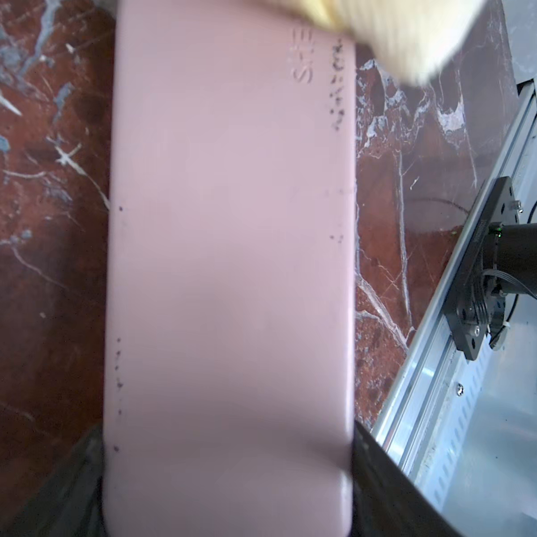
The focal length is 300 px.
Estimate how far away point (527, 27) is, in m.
0.405
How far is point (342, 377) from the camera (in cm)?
7.9
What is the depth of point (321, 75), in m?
0.085
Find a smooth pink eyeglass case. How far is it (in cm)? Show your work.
Position in the image: (230, 398)
Endpoints: (109, 267), (353, 270)
Span in pixels = √((353 − 109)² + (270 − 267)²) = 244 px
Real span ≈ 6.6 cm
Depth = focal length × real span ÷ span in pixels = 300 × 6.6 ÷ 244 = 8.1 cm
